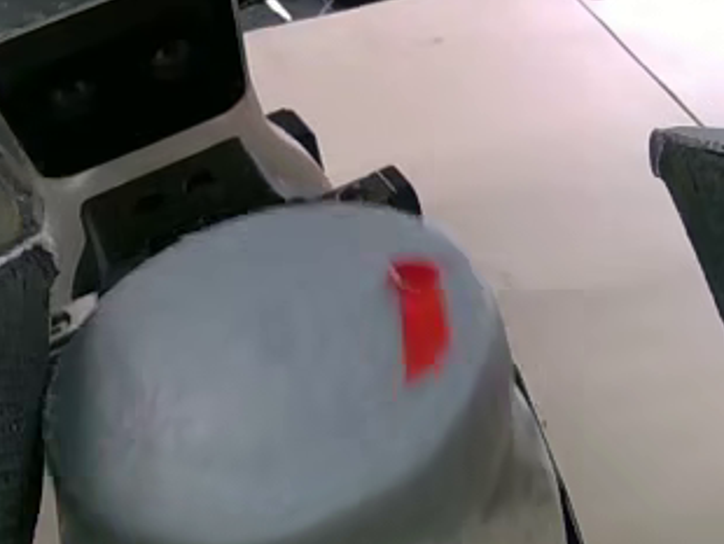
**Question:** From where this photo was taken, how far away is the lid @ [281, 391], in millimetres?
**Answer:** approximately 86 millimetres

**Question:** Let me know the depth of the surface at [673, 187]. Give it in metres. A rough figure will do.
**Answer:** approximately 0.10 metres

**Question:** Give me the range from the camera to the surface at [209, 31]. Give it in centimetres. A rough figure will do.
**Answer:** approximately 14 centimetres

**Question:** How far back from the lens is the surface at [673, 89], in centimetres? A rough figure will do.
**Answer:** approximately 51 centimetres

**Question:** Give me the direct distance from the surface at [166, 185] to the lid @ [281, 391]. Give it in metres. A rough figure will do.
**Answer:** approximately 0.08 metres

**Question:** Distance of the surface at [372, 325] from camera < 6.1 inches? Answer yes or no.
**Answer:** yes

